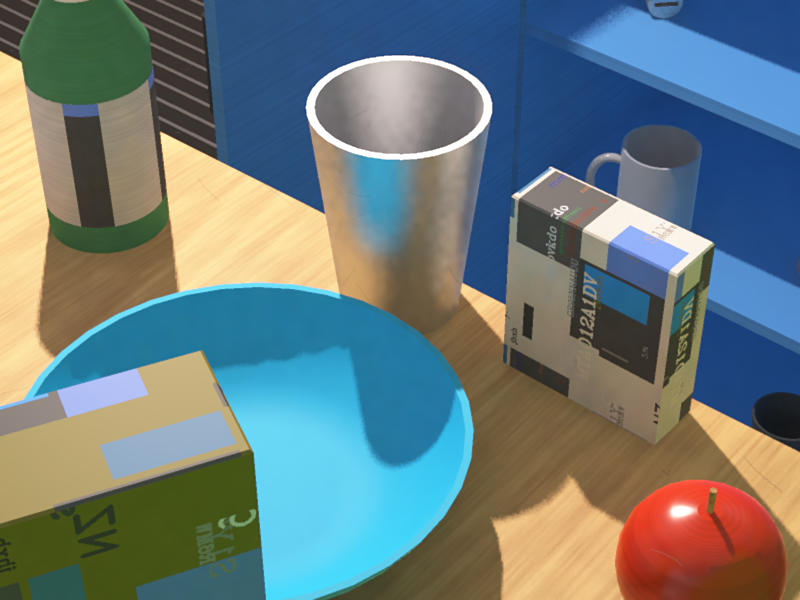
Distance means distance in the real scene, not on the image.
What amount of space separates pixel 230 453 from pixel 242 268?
0.36 m

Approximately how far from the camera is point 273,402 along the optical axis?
685mm

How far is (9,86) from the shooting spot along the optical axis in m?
0.88

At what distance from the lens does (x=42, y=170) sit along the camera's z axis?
2.475 ft

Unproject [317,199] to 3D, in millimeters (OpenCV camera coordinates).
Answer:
(-81, -99, 1637)

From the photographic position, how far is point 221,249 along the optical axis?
30.32 inches

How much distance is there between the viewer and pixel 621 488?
0.66 metres

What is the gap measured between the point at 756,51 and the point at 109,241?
1.11 m

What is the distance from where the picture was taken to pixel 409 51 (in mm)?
1647

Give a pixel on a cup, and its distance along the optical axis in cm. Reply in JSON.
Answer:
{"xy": [400, 198], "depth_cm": 66.3}

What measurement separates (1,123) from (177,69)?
5.945 ft

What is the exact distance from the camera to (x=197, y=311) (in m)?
0.69

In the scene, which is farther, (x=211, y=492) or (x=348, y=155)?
(x=348, y=155)

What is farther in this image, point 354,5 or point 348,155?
point 354,5

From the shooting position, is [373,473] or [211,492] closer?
[211,492]

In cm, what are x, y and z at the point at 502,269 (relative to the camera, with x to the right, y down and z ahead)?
(12.2, -3.6, 198.9)

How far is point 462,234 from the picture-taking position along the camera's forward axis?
69.7 cm

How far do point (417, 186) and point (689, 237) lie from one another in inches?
4.27
